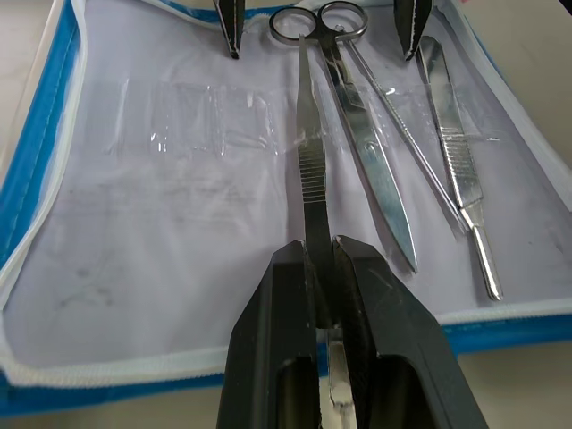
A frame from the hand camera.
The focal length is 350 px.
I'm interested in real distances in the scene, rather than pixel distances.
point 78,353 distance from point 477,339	10.5 cm.
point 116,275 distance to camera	9.9 cm.
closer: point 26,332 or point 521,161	Point 26,332.
